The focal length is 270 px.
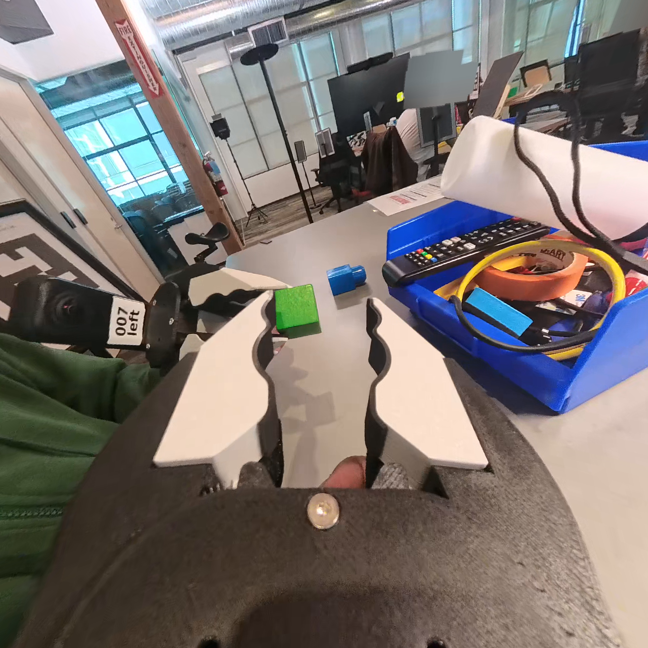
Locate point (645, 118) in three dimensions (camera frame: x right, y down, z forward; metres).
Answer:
(3.291, -2.104, 2.781)

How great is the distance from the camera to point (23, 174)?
2324mm

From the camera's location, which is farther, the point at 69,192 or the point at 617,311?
the point at 69,192

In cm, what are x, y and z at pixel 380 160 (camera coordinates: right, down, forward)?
(46.5, -135.2, 224.8)

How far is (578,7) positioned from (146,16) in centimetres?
614.9

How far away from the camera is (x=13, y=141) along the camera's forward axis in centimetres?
232.7

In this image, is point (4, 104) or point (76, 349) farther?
point (4, 104)

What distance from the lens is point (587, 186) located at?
24.7cm

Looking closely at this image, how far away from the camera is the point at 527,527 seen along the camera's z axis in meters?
0.053

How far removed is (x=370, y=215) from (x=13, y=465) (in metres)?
0.743

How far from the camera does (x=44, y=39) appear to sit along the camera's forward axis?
2853 mm

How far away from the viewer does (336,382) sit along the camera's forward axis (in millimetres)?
279

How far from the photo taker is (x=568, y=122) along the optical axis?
2.190 metres

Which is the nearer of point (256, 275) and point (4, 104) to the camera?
point (256, 275)

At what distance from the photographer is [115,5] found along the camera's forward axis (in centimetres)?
199.1

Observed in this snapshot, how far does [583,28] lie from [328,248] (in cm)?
642.8

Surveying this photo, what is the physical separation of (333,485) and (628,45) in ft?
15.026

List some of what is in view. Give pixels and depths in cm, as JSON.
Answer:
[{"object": "table", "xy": [315, 252], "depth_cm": 61.3}, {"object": "blue block", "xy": [345, 280], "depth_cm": 41.4}, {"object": "blue bin", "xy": [525, 361], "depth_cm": 17.6}]
